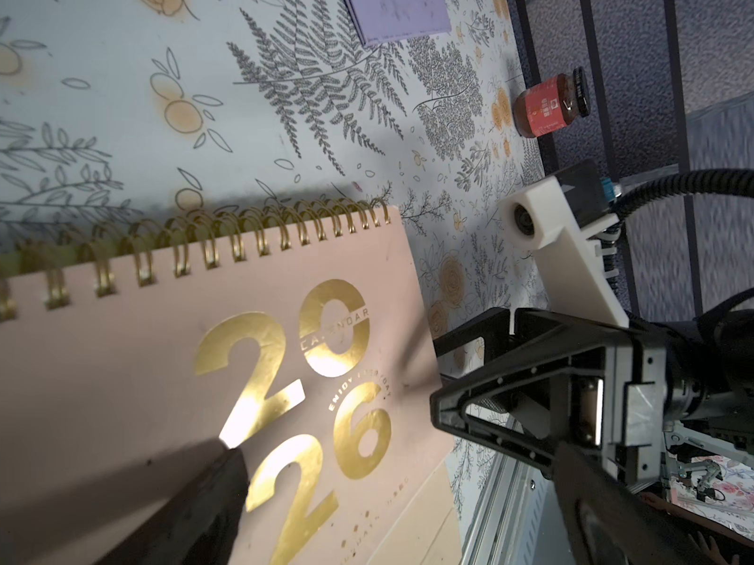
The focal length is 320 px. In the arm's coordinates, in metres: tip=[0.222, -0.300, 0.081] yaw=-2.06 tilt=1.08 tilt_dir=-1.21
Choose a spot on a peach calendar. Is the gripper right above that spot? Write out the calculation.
Peach calendar: at (111, 391)
Where the gripper would land: (313, 441)
Error right in the image ≈ -0.062 m
Error up in the image ≈ 0.020 m
Image right, in the arm's axes = (cos(yaw), sin(yaw)) = (cos(-2.06), sin(-2.06)) = (-0.470, -0.883)
Image up, in the arm's axes = (-sin(yaw), cos(yaw)) = (0.883, -0.470)
Move = error right × image right + error up × image up = -0.062 × (-0.470, -0.883) + 0.020 × (0.883, -0.470) = (0.047, 0.045) m
New position = tip + move = (0.222, -0.300) + (0.047, 0.045) = (0.269, -0.255) m
Length of the move = √(0.047² + 0.045²) = 0.065 m
Lined up (within 0.02 m)? 0.065 ≥ 0.02, so no
